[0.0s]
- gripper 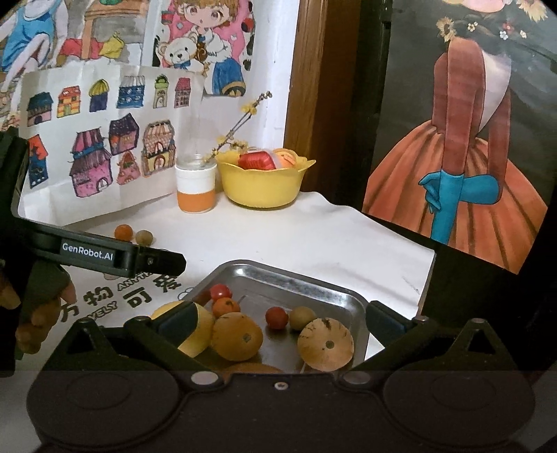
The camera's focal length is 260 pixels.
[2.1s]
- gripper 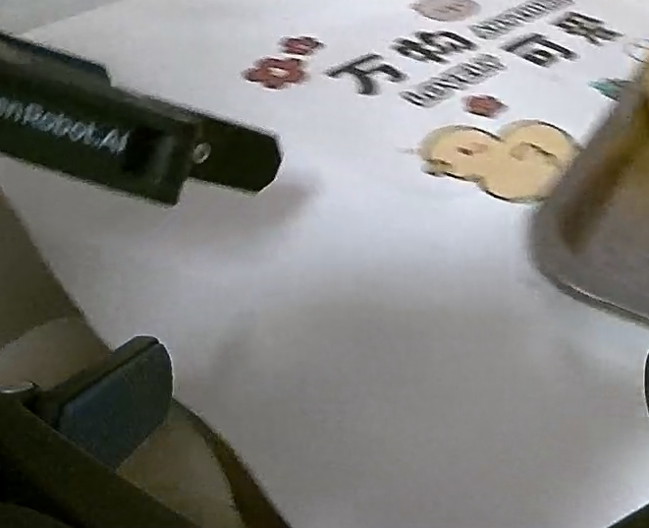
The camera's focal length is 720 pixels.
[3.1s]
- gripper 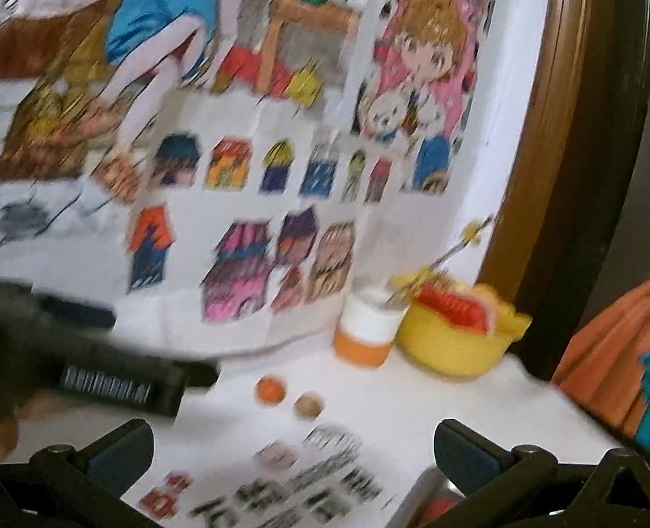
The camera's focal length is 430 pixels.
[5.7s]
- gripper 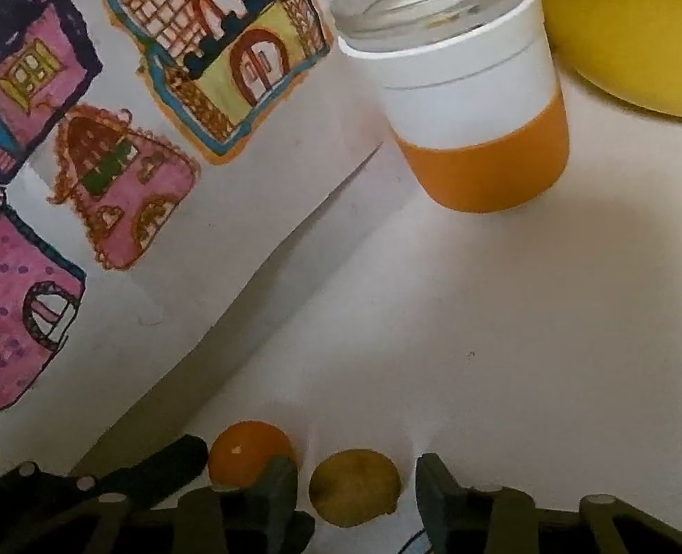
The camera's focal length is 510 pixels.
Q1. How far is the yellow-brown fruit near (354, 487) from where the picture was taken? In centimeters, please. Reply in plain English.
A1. I'd say 15.1 cm.

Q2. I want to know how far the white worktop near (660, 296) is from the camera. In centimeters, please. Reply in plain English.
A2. About 16.3 cm.

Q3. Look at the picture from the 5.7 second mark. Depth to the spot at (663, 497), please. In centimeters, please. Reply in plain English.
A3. Somewhere near 12.1 cm.

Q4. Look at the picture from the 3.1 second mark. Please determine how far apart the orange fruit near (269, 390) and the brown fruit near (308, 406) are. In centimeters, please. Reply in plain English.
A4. ~4.6 cm

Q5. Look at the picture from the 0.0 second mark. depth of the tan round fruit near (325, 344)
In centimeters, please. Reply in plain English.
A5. 21.1 cm, roughly.

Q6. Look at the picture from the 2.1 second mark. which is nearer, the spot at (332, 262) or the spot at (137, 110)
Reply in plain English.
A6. Closer: the spot at (137, 110)

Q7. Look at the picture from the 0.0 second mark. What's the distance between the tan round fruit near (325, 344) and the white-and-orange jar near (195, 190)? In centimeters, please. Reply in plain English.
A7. ~37.5 cm

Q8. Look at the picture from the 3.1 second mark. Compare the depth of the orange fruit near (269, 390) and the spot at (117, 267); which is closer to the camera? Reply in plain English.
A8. The spot at (117, 267) is nearer.

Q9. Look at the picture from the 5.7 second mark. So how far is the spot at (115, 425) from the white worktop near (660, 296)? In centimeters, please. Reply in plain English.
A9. Roughly 22.9 cm.

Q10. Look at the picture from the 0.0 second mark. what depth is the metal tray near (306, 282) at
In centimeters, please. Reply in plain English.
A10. Estimated at 32.5 cm.

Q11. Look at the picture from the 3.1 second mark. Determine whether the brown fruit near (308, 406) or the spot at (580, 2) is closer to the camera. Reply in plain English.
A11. The brown fruit near (308, 406) is closer.

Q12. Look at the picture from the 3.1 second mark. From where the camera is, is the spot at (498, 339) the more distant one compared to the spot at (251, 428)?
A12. Yep.

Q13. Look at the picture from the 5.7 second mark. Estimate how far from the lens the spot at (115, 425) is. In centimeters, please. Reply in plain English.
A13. It's 20.7 cm away.

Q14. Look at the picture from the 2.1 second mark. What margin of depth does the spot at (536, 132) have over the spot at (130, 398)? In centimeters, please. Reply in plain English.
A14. Depth difference is 20.7 cm.

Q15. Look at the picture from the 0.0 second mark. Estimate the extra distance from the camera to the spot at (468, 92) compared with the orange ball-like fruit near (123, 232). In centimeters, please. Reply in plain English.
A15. Estimated 11.4 cm.

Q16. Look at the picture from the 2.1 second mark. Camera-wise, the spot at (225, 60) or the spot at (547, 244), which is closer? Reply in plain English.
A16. The spot at (547, 244) is closer.

